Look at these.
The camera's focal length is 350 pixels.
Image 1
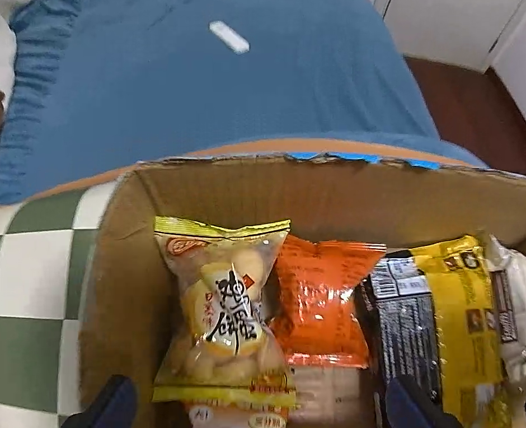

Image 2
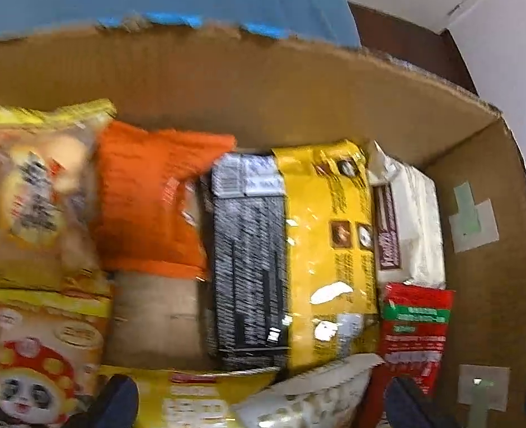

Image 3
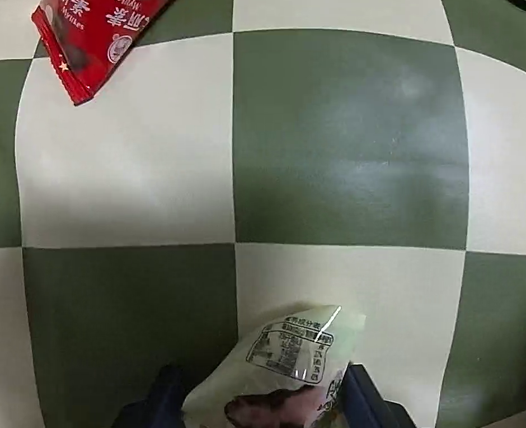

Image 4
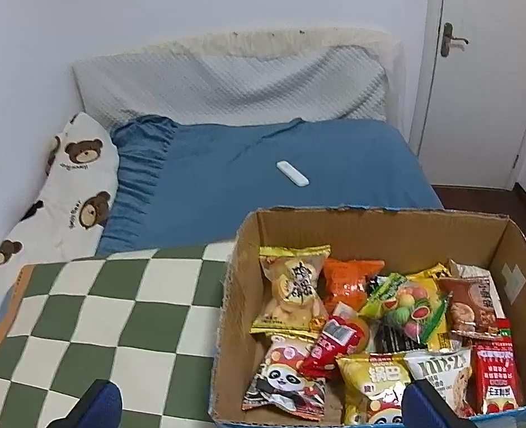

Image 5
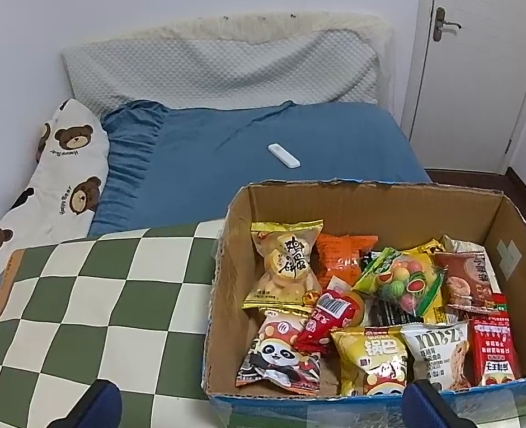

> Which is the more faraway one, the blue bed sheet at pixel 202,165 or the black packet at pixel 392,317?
The blue bed sheet.
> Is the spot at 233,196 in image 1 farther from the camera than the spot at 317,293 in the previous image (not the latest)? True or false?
False.
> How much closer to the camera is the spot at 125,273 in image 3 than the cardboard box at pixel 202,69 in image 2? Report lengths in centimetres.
5.5 centimeters.
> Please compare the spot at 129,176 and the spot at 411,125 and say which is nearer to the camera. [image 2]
The spot at 129,176.
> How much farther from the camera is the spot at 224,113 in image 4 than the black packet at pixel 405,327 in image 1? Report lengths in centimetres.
136.8 centimeters.
